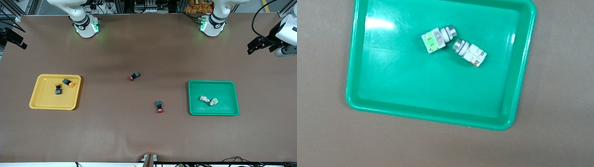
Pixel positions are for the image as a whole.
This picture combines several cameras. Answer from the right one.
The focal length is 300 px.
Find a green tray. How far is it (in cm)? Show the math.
Location: (407, 79)
Opposite edges: (350, 43), (525, 65)
Span in the image = √((525 - 350)² + (65 - 43)²) = 176 px
Physical span ≈ 34.0 cm
Depth = focal length · physical span / span in the image = 300 · 34.0 / 176 = 58.0 cm
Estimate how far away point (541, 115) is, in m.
0.605
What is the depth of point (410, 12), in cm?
58.3
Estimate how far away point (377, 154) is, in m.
0.642
